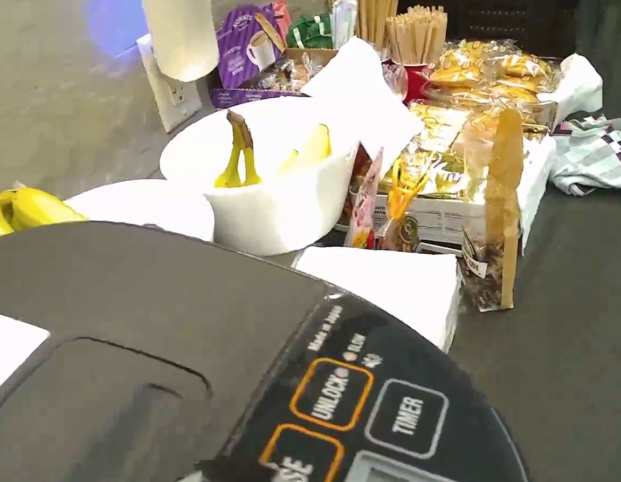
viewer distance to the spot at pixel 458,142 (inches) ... 29.8
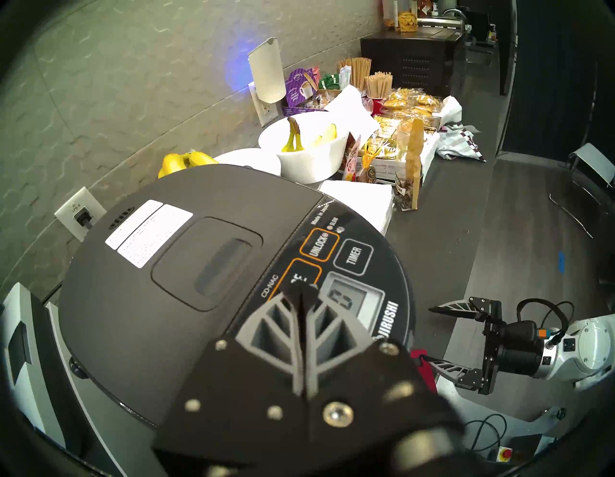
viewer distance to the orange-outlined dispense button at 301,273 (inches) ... 5.1
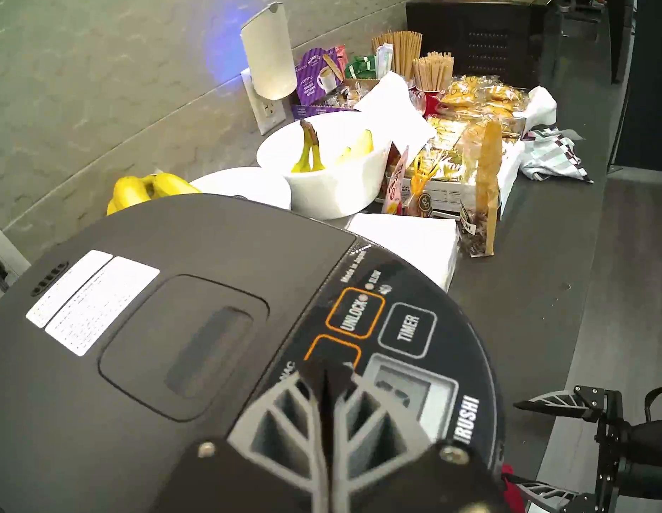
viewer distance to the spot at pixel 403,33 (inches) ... 34.2
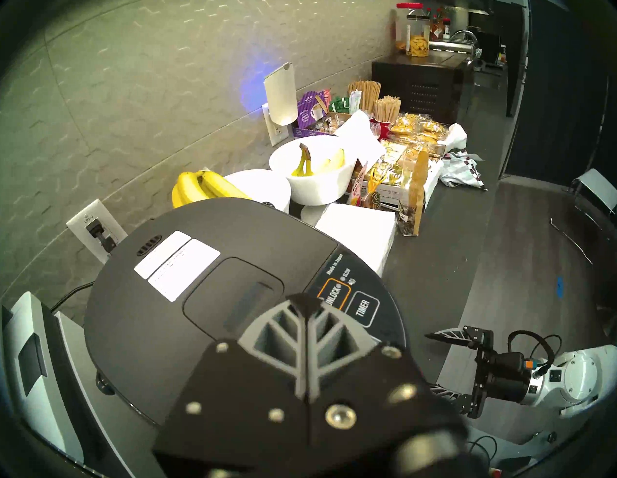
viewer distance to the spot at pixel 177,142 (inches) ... 18.3
